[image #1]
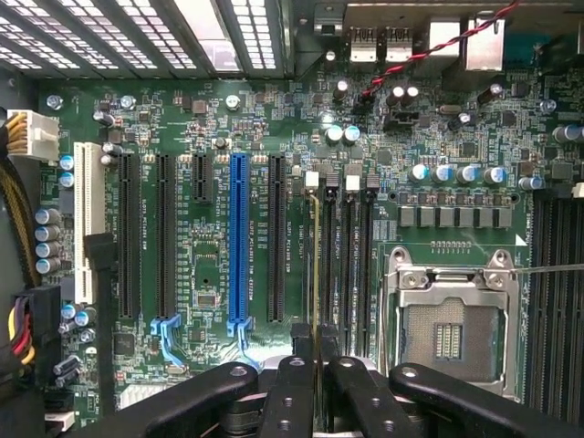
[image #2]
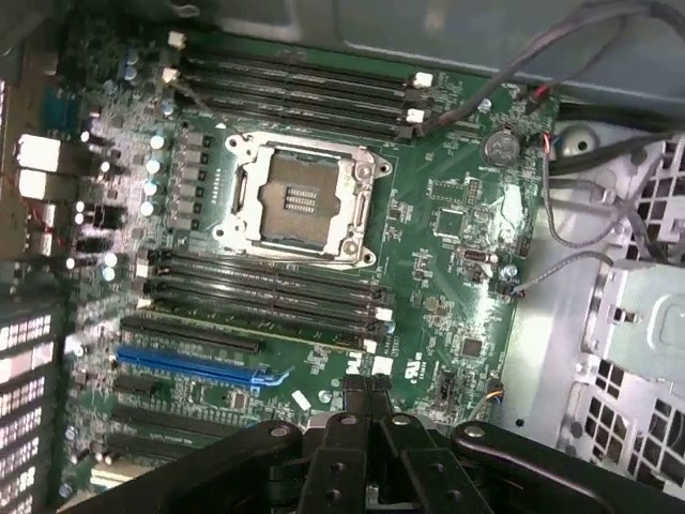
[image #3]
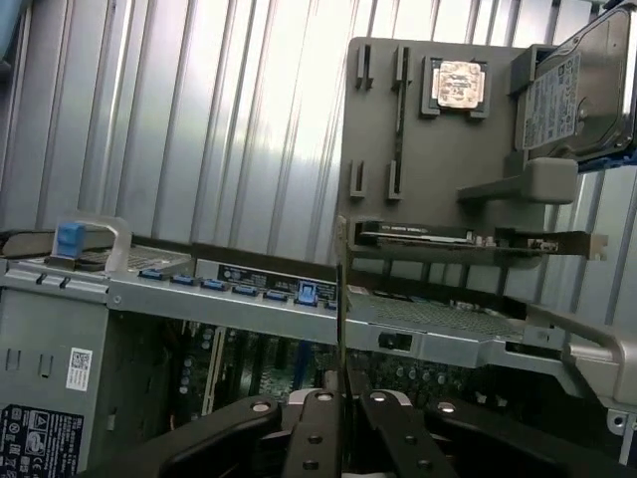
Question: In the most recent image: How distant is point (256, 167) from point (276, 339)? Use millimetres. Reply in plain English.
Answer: In the real scene, point (276, 339) and point (256, 167) are separated by 172mm, point to point.

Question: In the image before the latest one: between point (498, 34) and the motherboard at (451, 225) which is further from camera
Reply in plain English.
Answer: Of point (498, 34) and the motherboard at (451, 225), the one sitting further away is the motherboard at (451, 225).

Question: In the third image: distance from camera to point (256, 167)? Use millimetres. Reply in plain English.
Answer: The camera depth at point (256, 167) is 395mm.

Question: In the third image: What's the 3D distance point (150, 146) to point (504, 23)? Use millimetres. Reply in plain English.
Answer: The segment joining point (150, 146) and point (504, 23) has a length of 377mm.

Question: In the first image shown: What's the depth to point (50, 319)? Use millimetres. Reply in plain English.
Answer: The z-distance from the camera to point (50, 319) is 195mm.

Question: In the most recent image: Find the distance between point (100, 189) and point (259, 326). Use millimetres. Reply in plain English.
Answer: The real-world distance between point (100, 189) and point (259, 326) is approximately 274mm.

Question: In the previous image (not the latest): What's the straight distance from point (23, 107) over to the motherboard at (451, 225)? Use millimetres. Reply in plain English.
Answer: Measured in 3D, the distance from point (23, 107) to the motherboard at (451, 225) is 263mm.

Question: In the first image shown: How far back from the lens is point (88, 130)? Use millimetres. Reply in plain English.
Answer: Seen from the camera, point (88, 130) lies at a depth of 202mm.

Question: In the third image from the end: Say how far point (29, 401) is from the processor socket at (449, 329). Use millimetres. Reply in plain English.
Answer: The vector from point (29, 401) to the processor socket at (449, 329) has a length of 221mm.

